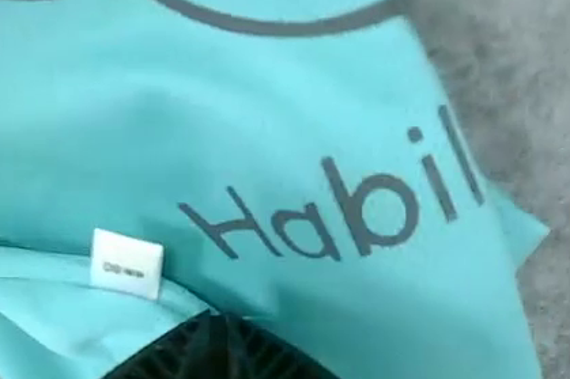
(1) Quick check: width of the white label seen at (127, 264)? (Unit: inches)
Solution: Approximately 0.6 in.
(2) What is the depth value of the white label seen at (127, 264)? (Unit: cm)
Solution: About 13.9 cm.
